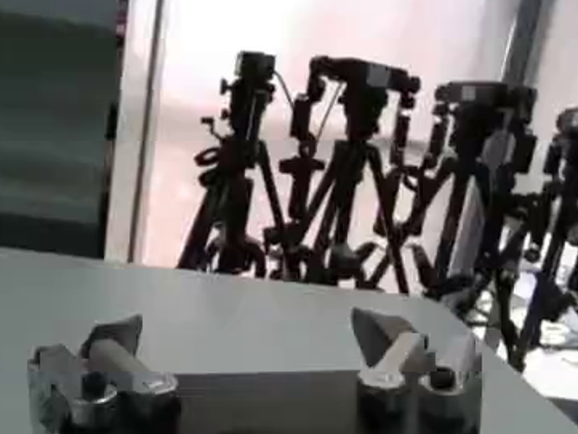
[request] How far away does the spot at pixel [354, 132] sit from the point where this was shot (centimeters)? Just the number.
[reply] 121.1
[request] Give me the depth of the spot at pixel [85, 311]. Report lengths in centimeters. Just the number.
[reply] 40.9
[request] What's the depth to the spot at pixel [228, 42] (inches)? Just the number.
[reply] 58.5
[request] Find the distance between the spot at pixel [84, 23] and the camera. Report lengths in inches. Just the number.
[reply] 36.1
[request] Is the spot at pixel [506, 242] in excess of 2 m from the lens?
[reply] No.
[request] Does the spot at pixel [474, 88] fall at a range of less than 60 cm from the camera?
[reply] No.
